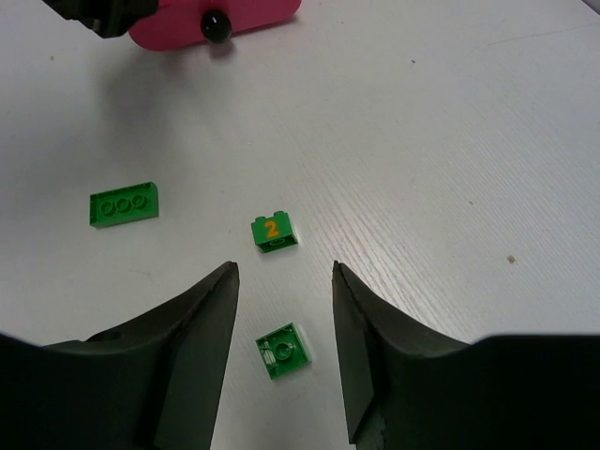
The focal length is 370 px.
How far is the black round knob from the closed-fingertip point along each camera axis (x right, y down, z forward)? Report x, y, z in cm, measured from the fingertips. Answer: [-7.6, -21.9, 20.7]
